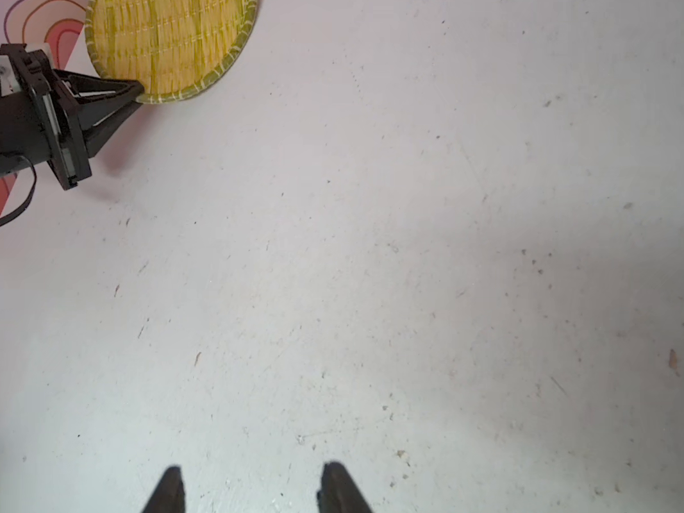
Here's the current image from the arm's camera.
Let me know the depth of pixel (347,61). Roughly 32.4 cm
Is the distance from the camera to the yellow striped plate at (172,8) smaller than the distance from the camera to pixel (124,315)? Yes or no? No
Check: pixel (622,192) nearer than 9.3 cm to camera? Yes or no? No
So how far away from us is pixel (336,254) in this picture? Roughly 27.6 cm
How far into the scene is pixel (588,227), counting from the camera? Roughly 22.7 cm
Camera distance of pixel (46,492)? Roughly 31.6 cm
